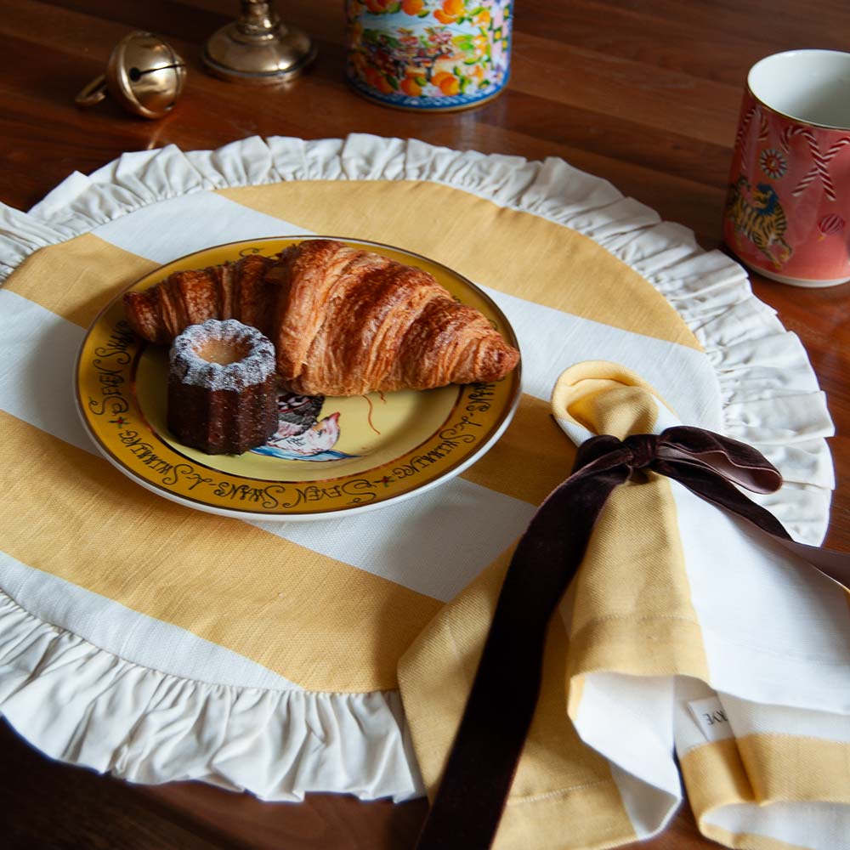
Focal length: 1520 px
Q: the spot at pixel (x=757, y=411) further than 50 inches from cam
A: No.
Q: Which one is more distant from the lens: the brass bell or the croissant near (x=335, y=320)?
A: The brass bell.
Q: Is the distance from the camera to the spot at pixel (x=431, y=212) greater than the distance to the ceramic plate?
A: Yes.
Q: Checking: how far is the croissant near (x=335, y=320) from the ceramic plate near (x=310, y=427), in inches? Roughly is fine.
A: About 2 inches.
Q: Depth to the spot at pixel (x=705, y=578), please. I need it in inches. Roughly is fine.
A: About 24 inches.
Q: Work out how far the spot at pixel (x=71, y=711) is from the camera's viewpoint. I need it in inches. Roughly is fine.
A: About 23 inches.
